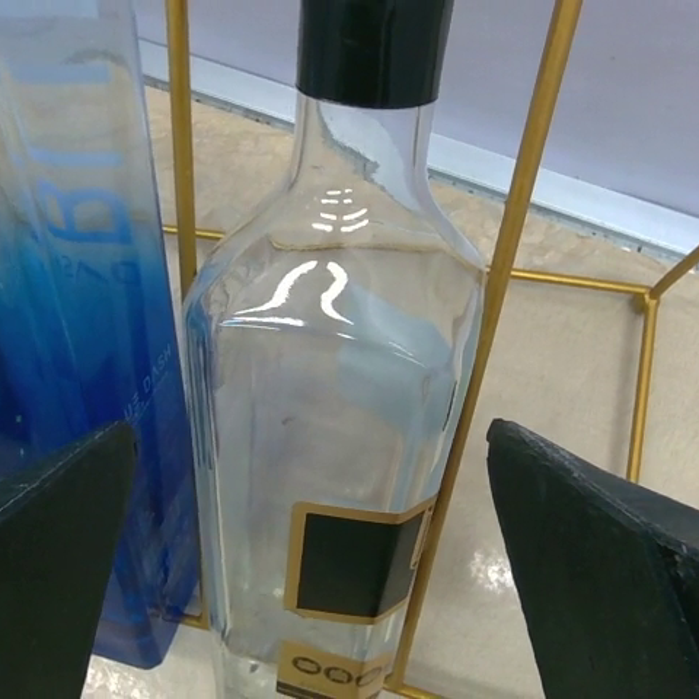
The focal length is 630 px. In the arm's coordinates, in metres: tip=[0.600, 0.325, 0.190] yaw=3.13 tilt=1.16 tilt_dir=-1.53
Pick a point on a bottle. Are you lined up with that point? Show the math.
Bottle: at (334, 299)
Spot straight below the gripper: (306, 471)
Offset right in the picture ≈ 0.010 m
Offset up in the picture ≈ 0.031 m
Picture right, in the arm's axes = (cos(yaw), sin(yaw)) = (cos(3.13), sin(3.13)) = (-1.000, 0.012)
Picture up, in the arm's axes = (-sin(yaw), cos(yaw)) = (-0.012, -1.000)
Move = offset right · picture right + offset up · picture up = 0.010 · (-1.000, 0.012) + 0.031 · (-0.012, -1.000) = (-0.010, -0.031) m
New position = tip + move = (0.600, 0.325) + (-0.010, -0.031) = (0.590, 0.294) m
Length of the move = √((-0.010)² + (-0.031)²) = 0.033 m
Lined up (within 0.02 m)? 0.033 ≥ 0.02, so no
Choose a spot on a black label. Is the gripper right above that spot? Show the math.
Black label: at (354, 546)
Spot straight below the gripper: (306, 471)
Offset right in the picture ≈ 0.010 m
Offset up in the picture ≈ -0.017 m
Picture right, in the arm's axes = (cos(yaw), sin(yaw)) = (cos(3.13), sin(3.13)) = (-1.000, 0.012)
Picture up, in the arm's axes = (-sin(yaw), cos(yaw)) = (-0.012, -1.000)
Move = offset right · picture right + offset up · picture up = 0.010 · (-1.000, 0.012) + (-0.017) · (-0.012, -1.000) = (-0.010, 0.017) m
New position = tip + move = (0.600, 0.325) + (-0.010, 0.017) = (0.590, 0.342) m
Length of the move = √((-0.010)² + 0.017²) = 0.01972 m
Lined up (within 0.02 m)? 0.01972 < 0.02, so yes
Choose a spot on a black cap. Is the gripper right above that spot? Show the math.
Black cap: at (372, 44)
Spot straight below the gripper: (306, 471)
Offset right in the picture ≈ 0.020 m
Offset up in the picture ≈ 0.067 m
Picture right, in the arm's axes = (cos(yaw), sin(yaw)) = (cos(3.13), sin(3.13)) = (-1.000, 0.012)
Picture up, in the arm's axes = (-sin(yaw), cos(yaw)) = (-0.012, -1.000)
Move = offset right · picture right + offset up · picture up = 0.020 · (-1.000, 0.012) + 0.067 · (-0.012, -1.000) = (-0.021, -0.067) m
New position = tip + move = (0.600, 0.325) + (-0.021, -0.067) = (0.579, 0.258) m
Length of the move = √((-0.021)² + (-0.067)²) = 0.070 m
Lined up (within 0.02 m)? 0.070 ≥ 0.02, so no
